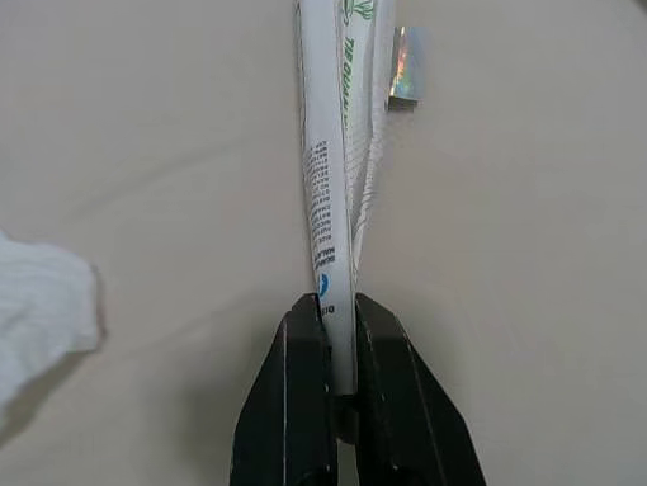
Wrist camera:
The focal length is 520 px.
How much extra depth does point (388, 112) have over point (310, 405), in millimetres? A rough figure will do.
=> 64 mm
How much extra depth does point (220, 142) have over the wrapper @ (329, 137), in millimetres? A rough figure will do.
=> 31 mm
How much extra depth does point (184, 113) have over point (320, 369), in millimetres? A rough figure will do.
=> 70 mm
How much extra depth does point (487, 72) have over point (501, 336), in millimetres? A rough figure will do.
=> 26 mm
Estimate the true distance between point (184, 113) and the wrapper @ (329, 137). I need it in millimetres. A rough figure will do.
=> 58 mm
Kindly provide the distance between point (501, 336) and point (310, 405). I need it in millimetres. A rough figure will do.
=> 62 mm
